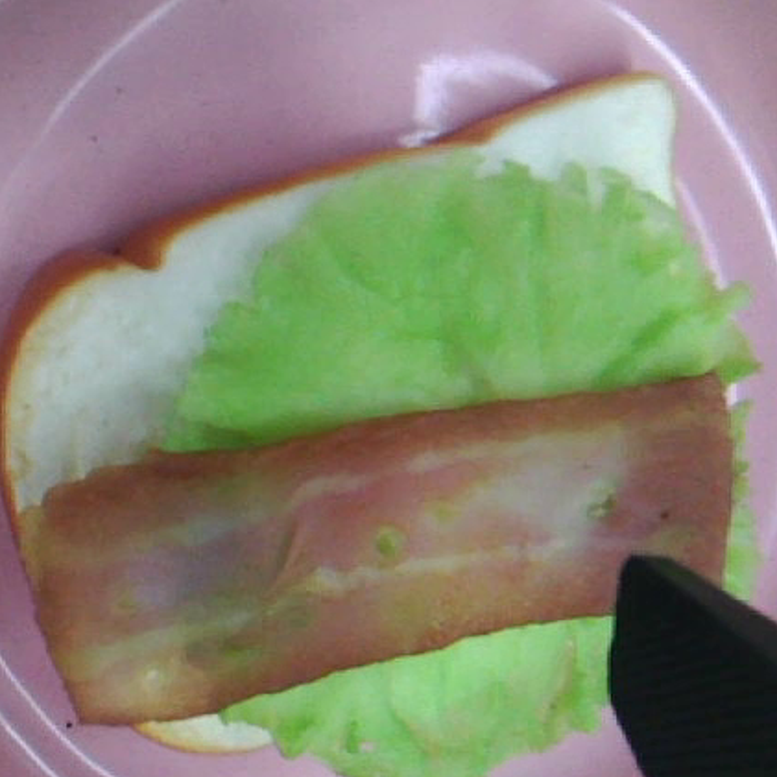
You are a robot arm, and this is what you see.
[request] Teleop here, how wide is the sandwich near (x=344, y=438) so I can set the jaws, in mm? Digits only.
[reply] 140
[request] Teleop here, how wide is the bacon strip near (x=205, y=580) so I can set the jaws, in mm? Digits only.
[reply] 40
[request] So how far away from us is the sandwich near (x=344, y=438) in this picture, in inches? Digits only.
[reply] 6.1
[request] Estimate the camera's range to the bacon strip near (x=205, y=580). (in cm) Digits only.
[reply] 14.6
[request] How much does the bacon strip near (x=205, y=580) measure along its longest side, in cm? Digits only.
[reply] 12.5
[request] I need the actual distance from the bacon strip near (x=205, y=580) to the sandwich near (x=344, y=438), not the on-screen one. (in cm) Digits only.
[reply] 3.3
